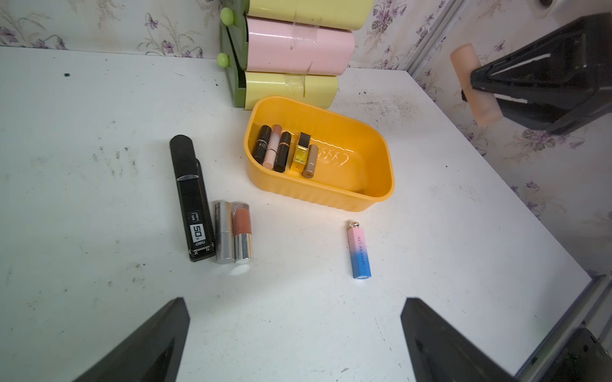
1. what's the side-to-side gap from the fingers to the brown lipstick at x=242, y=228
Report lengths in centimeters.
left 7.9 centimeters
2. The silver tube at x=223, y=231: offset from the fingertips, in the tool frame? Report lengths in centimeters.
left 10.1 centimeters, down 8.3 centimeters and forward 16.0 centimeters
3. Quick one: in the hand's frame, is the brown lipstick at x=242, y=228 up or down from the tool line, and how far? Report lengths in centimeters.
down 8.6 centimeters
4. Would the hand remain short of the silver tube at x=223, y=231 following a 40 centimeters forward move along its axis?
no
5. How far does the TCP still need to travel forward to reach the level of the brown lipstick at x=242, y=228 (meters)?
0.171 meters
